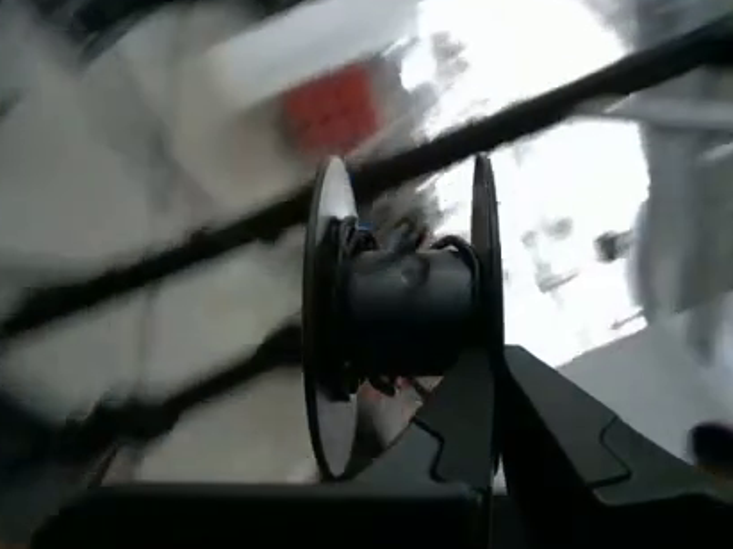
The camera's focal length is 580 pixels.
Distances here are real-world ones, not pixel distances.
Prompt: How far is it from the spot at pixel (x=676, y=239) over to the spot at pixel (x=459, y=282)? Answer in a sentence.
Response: Measured in 3D, the distance from the spot at pixel (x=676, y=239) to the spot at pixel (x=459, y=282) is 3.559 m.

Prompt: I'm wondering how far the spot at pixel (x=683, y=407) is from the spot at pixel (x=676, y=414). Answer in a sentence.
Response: The 3D distance between the spot at pixel (x=676, y=414) and the spot at pixel (x=683, y=407) comes to 0.056 m.

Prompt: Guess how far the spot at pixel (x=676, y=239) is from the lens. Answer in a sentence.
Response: In this image, the depth of the spot at pixel (x=676, y=239) is roughly 3.184 m.

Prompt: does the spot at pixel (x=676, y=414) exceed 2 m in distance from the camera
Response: yes

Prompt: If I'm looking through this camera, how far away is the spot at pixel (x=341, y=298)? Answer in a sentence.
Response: Looking through the camera, the spot at pixel (x=341, y=298) is about 0.121 m away.

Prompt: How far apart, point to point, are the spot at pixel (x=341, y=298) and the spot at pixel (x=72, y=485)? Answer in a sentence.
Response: Between the spot at pixel (x=341, y=298) and the spot at pixel (x=72, y=485), the distance is 0.916 m.

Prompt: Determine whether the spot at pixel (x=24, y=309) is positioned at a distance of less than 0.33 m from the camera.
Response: no

